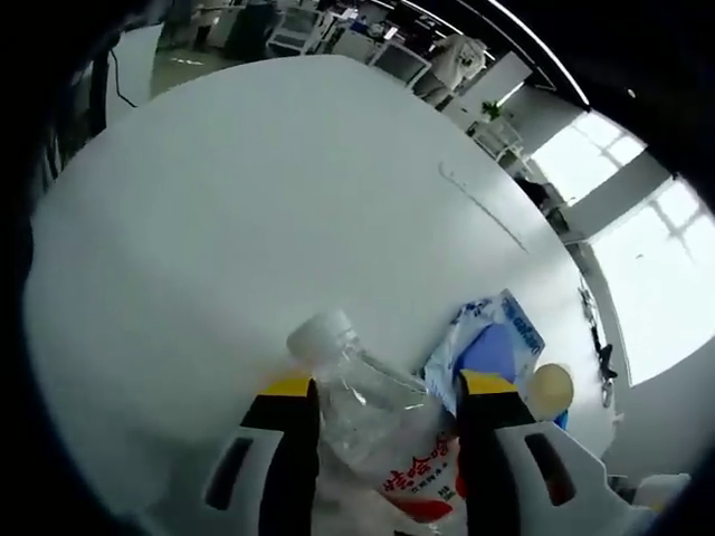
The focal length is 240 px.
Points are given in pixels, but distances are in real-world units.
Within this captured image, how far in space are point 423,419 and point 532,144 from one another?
15.845 feet

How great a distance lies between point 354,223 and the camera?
20.8 centimetres

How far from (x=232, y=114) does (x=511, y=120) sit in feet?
18.922

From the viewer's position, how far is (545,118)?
2.957m

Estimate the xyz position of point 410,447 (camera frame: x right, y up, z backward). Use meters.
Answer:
(0.014, -0.082, -0.091)

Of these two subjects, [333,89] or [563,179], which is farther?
[563,179]

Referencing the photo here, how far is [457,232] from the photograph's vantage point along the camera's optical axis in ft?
1.013

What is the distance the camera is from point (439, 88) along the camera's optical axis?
1833 millimetres

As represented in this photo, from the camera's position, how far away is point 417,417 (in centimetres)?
9.9

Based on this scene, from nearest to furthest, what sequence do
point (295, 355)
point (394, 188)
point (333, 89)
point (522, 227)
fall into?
point (295, 355)
point (394, 188)
point (333, 89)
point (522, 227)

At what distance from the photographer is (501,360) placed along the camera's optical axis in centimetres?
21.6

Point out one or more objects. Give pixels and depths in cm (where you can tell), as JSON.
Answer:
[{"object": "white table", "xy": [257, 201], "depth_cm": 16.1}, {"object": "clear plastic bottle", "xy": [374, 430]}, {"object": "pale round disc", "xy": [549, 386], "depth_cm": 21.7}]

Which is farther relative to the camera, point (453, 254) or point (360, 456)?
point (453, 254)

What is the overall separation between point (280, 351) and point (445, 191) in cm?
33.3

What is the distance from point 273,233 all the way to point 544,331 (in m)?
0.446

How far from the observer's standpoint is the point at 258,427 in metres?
0.063

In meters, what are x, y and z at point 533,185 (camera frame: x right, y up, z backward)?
(1.693, 0.995, -2.102)

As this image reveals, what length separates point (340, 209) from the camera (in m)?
0.206
